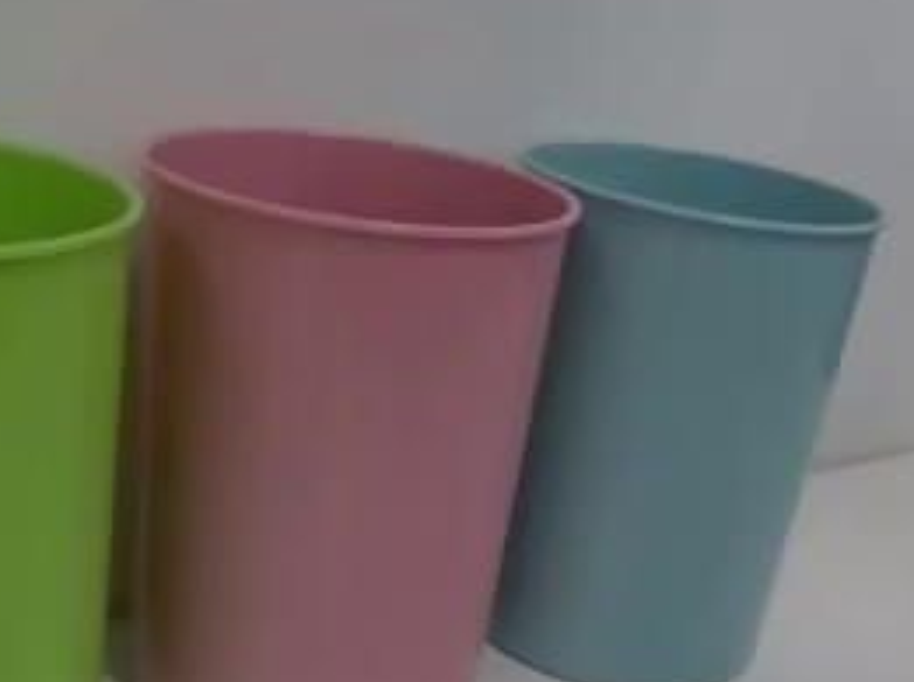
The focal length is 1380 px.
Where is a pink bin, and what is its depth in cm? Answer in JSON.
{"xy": [334, 400], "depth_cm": 46.9}
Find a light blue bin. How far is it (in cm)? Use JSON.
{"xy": [691, 368], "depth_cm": 57.1}
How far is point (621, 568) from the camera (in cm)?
61.1
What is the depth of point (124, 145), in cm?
55.1
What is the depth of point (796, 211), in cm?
66.3
